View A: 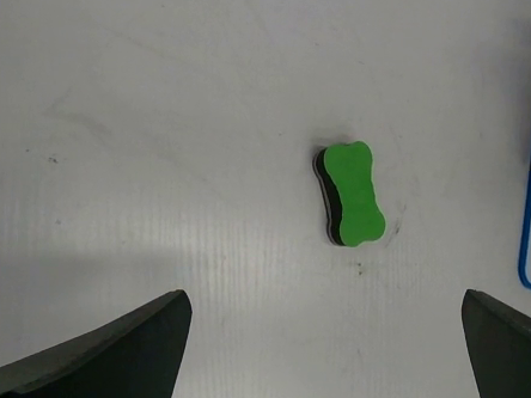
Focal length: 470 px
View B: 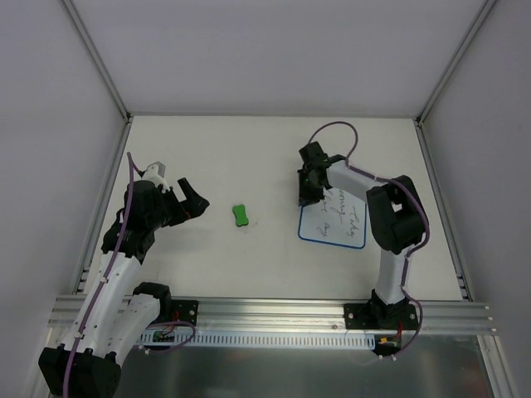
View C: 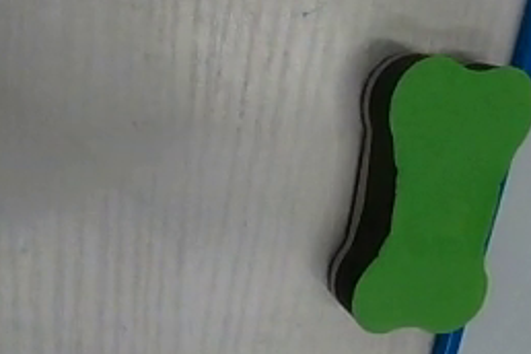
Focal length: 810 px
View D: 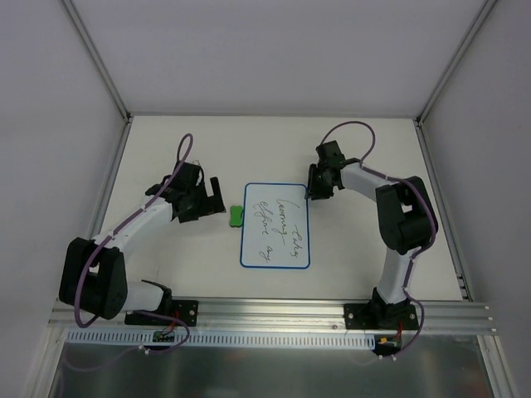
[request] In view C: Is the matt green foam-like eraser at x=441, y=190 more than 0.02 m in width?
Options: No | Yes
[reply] Yes
